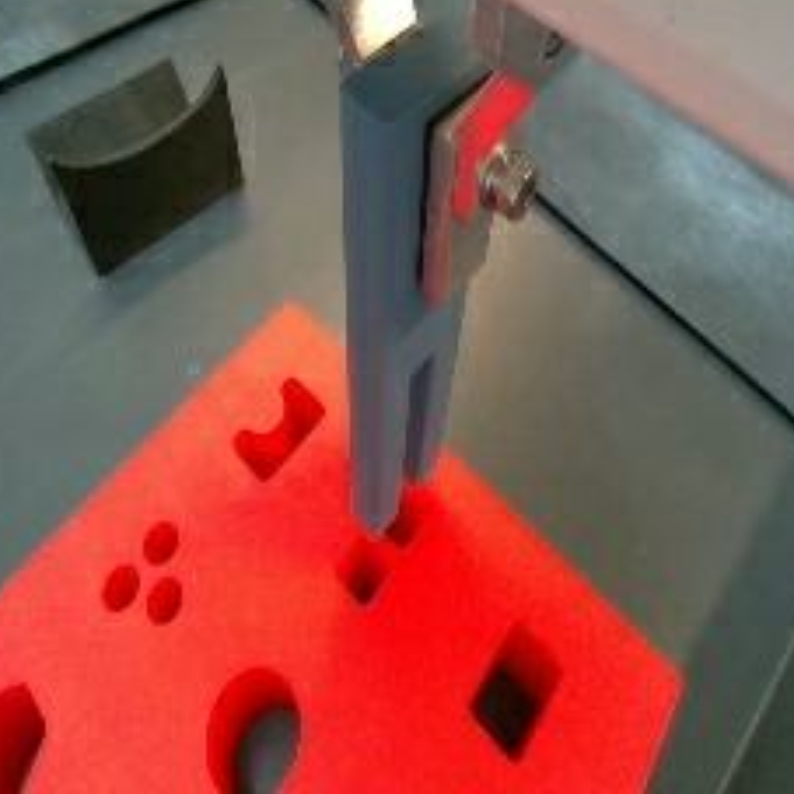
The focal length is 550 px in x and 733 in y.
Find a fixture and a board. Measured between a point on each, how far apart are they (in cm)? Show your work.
Fixture: pixel (145, 166), depth ≈ 36.7 cm
Board: pixel (334, 652), depth ≈ 21.8 cm
Gap across the image ≈ 23.2 cm
Depth gap = 36.7 - 21.8 = 14.9 cm
Total distance = √(gap across the image² + depth gap²) = √(23.2² + 14.9²) = 27.6 cm
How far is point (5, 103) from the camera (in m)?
0.484
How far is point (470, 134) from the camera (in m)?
0.116
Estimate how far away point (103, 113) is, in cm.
42.8
